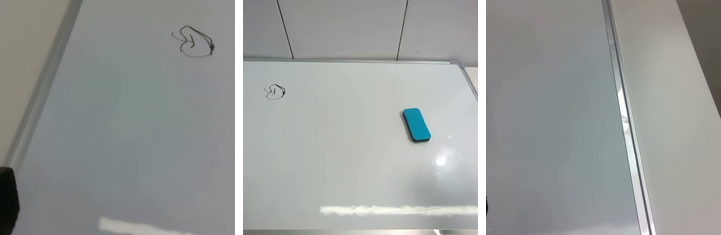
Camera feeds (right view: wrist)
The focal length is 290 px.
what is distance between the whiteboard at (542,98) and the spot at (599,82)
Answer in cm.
I get 9.1 centimeters.

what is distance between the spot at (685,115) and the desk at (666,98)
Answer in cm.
I get 4.1 centimeters.

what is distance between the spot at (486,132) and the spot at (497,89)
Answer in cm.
I get 7.9 centimeters.

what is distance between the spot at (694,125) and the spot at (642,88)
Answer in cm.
I get 9.7 centimeters.

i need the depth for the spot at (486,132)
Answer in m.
Roughly 0.398 meters.

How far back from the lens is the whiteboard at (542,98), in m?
0.438 meters, roughly.

